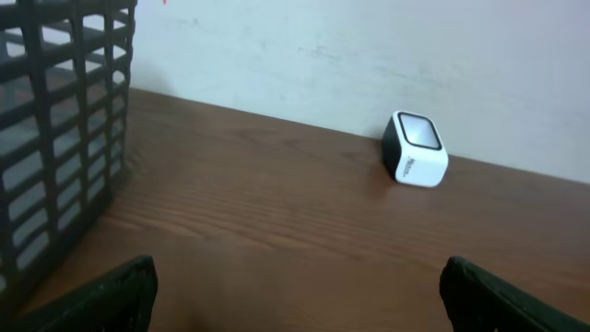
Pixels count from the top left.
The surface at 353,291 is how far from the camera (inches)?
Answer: Approx. 11.8 in
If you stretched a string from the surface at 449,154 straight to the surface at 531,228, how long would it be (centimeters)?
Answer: Approx. 23.6 cm
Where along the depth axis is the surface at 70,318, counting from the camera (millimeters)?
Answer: Approx. 64 mm
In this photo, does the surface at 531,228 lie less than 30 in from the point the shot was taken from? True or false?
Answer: True
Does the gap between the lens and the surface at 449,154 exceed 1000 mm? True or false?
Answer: False
